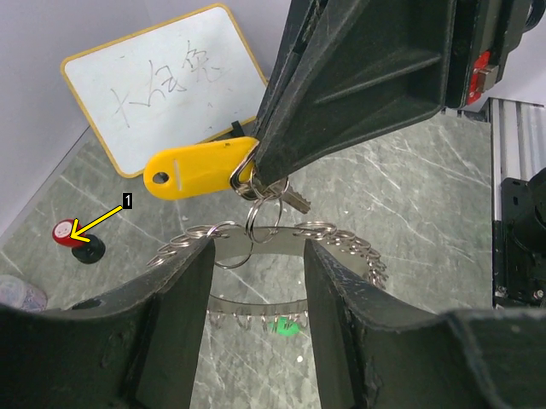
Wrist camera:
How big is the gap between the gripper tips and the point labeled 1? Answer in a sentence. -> It measures 393 millimeters.
